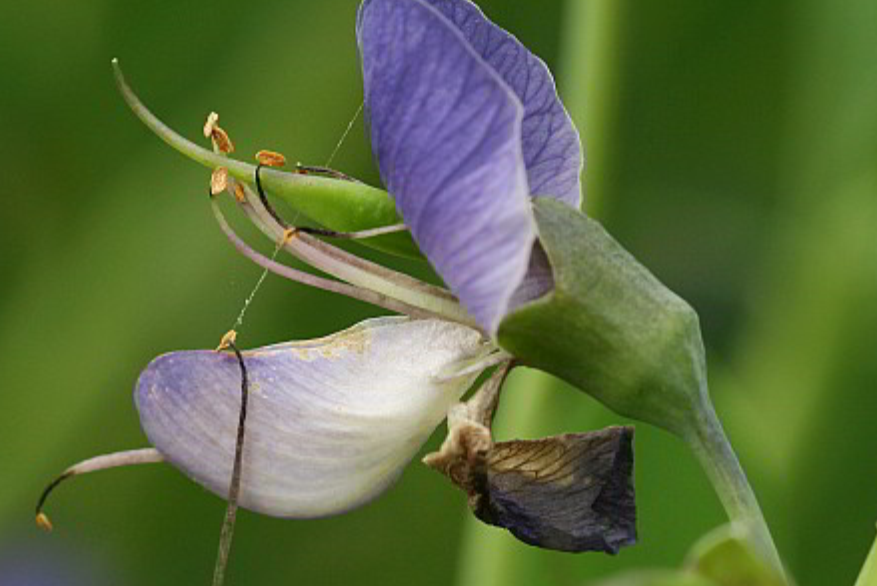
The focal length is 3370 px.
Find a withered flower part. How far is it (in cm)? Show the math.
Pixel: (542, 479)
Edge pixels: (446, 439), (634, 521)
Size in the image = sqrt((634 - 446)**2 + (521 - 439)**2) = 205 px
True size ~ 1.2 cm
Depth = focal length * true size / size in the image = 3370 * 1.2 / 205 = 19.7 cm
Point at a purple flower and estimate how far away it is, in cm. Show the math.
Pixel: (442, 341)
Edge pixels: (352, 509), (478, 11)
Size in the image = sqrt((478 - 352)**2 + (509 - 11)**2) = 514 px
True size ~ 3.1 cm
Depth = focal length * true size / size in the image = 3370 * 3.1 / 514 = 20.3 cm
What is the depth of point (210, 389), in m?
0.20
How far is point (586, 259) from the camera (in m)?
0.20
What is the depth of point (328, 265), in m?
0.21
